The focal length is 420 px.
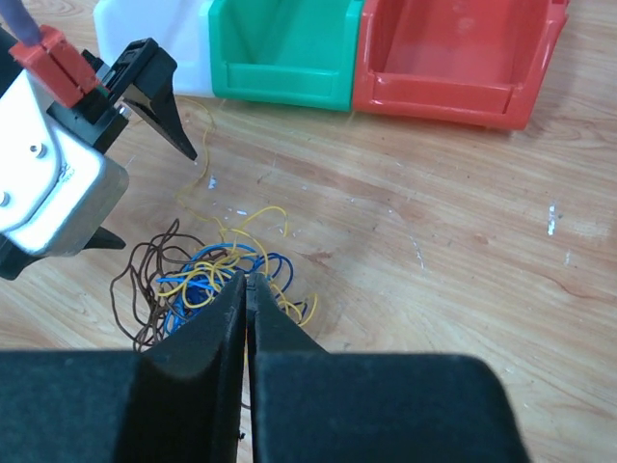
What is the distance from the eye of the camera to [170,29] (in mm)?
385

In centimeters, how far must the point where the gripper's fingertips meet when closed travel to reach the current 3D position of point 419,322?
16.7

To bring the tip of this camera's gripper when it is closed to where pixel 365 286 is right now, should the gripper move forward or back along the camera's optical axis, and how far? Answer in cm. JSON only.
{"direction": "forward", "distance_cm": 14.7}

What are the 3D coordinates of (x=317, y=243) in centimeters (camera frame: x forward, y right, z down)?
(31.3, 0.6, 0.9)

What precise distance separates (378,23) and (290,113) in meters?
0.104

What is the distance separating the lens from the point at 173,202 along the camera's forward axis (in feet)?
1.149

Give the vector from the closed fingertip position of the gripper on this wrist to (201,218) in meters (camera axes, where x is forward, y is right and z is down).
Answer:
(0.191, -0.068, -0.030)

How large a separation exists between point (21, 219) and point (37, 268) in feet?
0.888

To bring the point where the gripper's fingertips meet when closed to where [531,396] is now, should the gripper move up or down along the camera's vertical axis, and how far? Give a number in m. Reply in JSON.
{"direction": "down", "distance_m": 0.077}

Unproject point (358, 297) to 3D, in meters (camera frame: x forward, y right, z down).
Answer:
(0.292, 0.033, 0.046)

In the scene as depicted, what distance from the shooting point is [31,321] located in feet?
1.073

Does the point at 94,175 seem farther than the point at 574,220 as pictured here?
No

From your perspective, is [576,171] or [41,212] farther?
[576,171]

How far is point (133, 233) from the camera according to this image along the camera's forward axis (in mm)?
344

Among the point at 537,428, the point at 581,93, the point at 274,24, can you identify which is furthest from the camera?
the point at 274,24

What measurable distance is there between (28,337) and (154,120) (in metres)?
0.226

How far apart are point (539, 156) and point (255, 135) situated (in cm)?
21.9

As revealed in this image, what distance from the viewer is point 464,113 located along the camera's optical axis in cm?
30.0

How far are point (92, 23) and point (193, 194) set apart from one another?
300 mm

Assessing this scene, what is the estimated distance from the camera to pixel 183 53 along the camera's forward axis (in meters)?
0.381

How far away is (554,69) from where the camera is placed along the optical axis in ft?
1.110

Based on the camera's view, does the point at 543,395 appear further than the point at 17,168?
Yes

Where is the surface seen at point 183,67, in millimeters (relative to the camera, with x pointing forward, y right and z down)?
(350, -109, -143)

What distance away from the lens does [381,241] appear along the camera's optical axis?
0.306 metres

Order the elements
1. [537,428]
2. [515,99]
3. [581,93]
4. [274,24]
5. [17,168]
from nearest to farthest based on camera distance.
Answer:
[17,168] < [537,428] < [515,99] < [581,93] < [274,24]

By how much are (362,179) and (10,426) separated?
31.1 cm

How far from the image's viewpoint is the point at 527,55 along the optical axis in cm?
28.9
